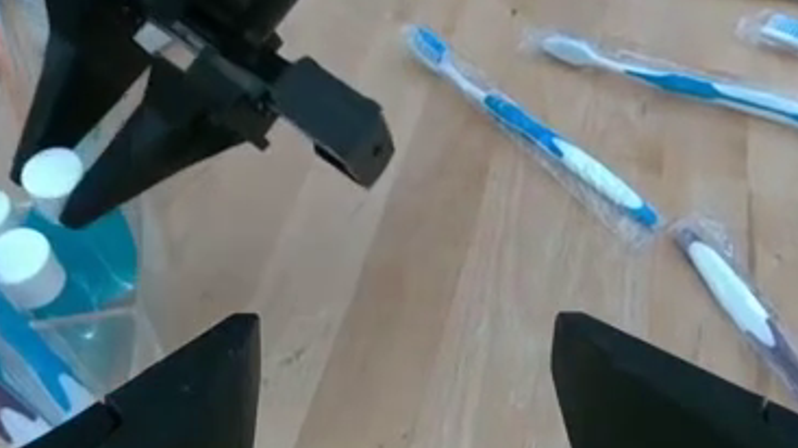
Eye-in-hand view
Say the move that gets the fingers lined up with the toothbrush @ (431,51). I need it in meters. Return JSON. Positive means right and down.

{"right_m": 0.047, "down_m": 0.000}

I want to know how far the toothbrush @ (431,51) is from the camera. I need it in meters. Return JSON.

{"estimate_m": 0.440}

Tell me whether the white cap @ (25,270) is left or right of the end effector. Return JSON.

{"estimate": "left"}

